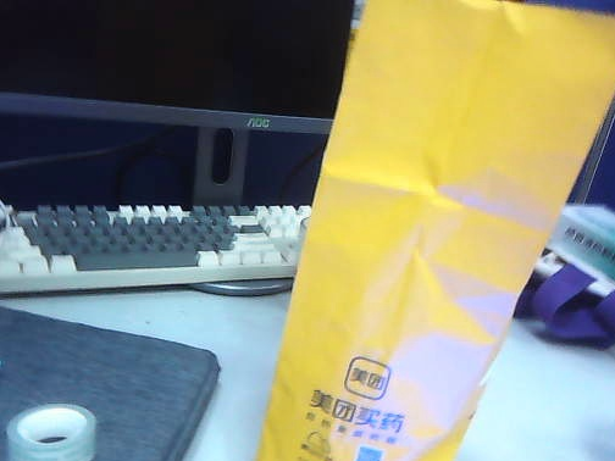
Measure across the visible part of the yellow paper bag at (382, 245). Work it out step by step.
True span ~ 9.5 cm
Endpoints: (310, 220), (518, 294)
Apparent span = sqrt((518 - 310)**2 + (294 - 220)**2) = 221 px
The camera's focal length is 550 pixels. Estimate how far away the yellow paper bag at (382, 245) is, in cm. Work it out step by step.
Depth = focal length * true span / apparent span = 550 * 9.5 / 221 = 23.6 cm
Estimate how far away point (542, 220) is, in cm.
22.3
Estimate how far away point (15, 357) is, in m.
0.401
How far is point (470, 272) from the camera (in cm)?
23.6
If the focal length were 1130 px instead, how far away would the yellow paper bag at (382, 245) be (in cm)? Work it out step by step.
Depth = focal length * true span / apparent span = 1130 * 9.5 / 221 = 48.6 cm
